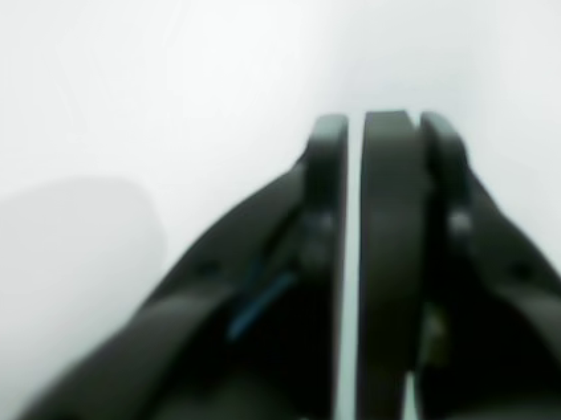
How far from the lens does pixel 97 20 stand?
154 millimetres

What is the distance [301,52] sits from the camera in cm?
17.0

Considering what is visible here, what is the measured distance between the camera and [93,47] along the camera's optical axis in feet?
0.51

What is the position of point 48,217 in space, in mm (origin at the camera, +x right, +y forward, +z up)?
(-45, 153, -1)

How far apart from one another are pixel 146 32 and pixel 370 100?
55 millimetres

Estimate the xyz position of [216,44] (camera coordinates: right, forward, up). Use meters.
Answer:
(-0.013, 0.163, 0.037)

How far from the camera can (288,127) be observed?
0.556ft

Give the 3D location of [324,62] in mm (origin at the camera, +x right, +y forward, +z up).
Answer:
(11, 172, 35)

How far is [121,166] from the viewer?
0.516ft

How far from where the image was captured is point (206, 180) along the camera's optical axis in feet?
0.54

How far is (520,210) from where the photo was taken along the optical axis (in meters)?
0.20

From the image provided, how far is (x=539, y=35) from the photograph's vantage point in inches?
7.68

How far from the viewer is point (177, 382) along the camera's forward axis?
7.1 centimetres
